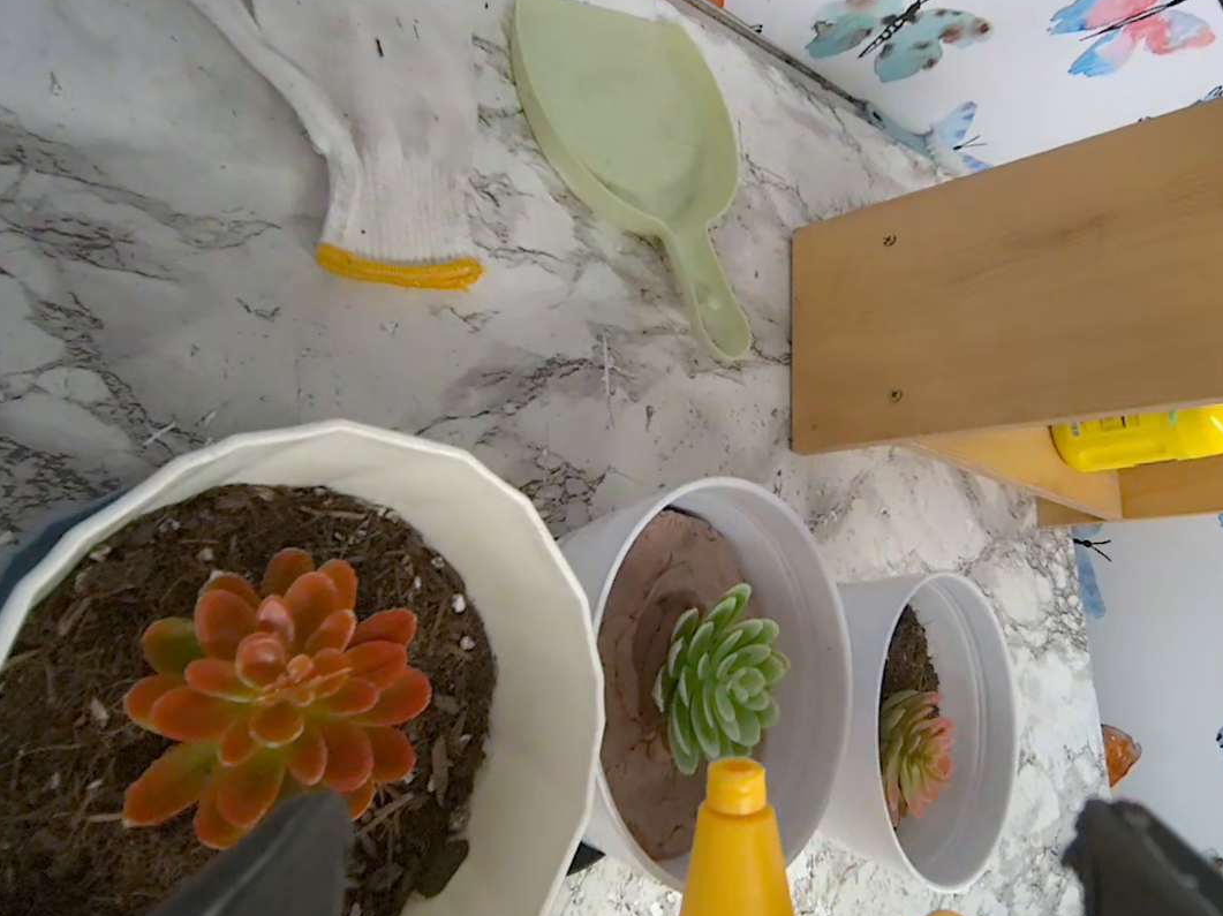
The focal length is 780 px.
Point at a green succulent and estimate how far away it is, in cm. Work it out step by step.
Pixel: (717, 675)
Edge pixels: (655, 703), (782, 655)
Span in pixels = sqrt((782 - 655)**2 + (703 - 655)**2) = 136 px
Physical span ~ 5.0 cm
Depth = focal length * physical span / span in pixels = 780 * 5.0 / 136 = 28.7 cm
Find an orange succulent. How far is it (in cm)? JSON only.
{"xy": [274, 688], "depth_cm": 17.7}
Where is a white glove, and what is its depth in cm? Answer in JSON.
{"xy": [357, 51], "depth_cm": 32.5}
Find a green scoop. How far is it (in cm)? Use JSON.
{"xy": [634, 137], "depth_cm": 44.6}
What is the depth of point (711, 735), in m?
0.271
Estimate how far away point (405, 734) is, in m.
0.205
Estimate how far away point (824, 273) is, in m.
0.518
